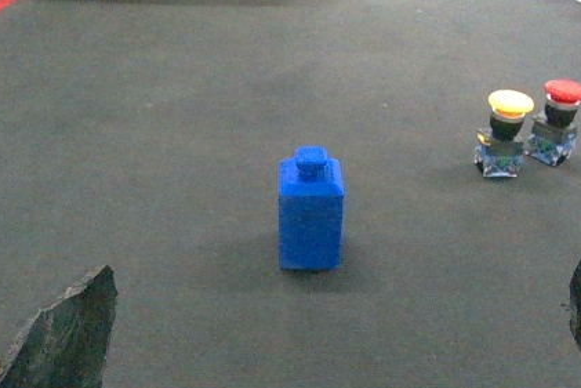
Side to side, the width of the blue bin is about 44 millimeters.
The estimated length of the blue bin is 94 millimeters.
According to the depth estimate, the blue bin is 391 millimeters from the camera.
